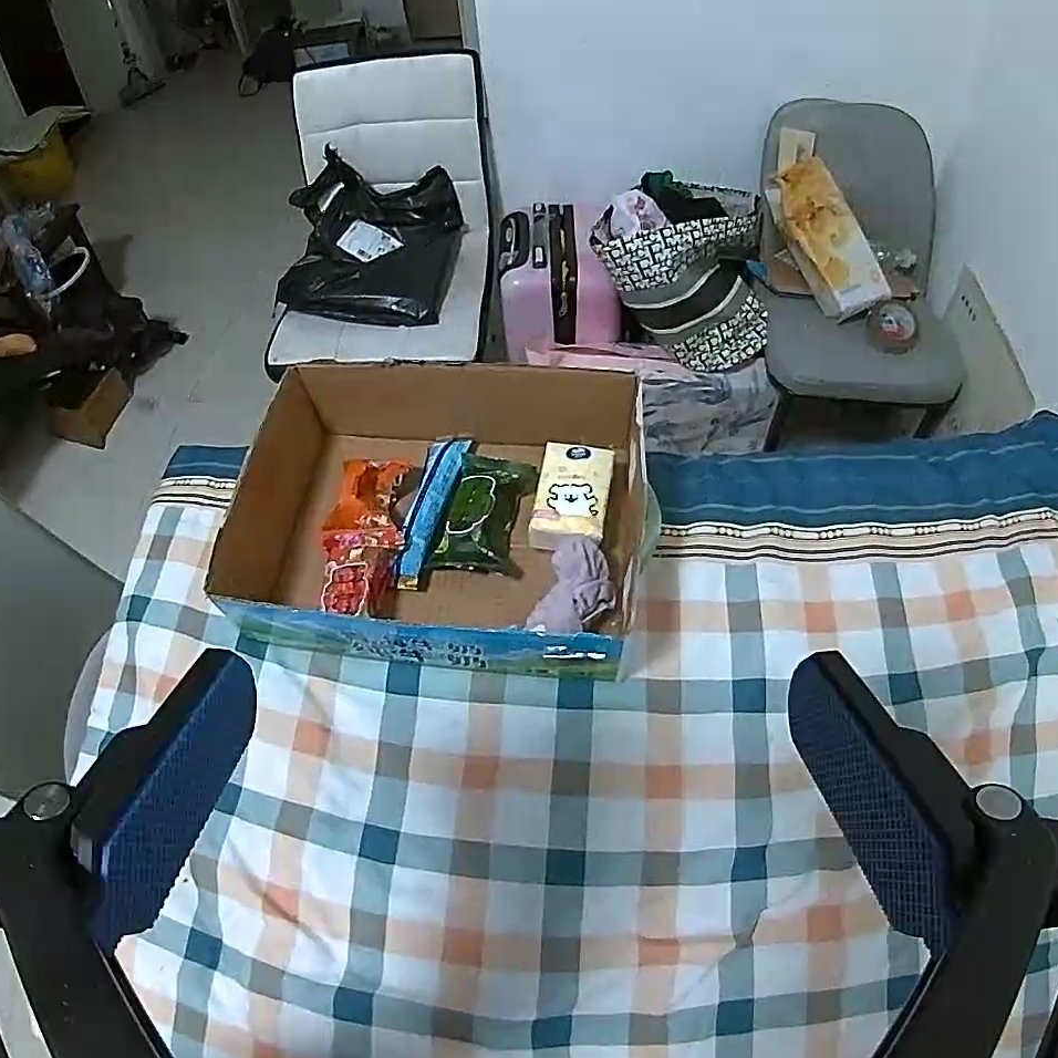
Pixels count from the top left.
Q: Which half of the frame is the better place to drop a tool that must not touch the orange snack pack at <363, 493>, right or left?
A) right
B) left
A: A) right
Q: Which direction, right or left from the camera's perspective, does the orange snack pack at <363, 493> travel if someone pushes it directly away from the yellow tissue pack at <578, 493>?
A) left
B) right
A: A) left
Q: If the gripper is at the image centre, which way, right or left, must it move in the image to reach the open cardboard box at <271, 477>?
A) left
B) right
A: A) left
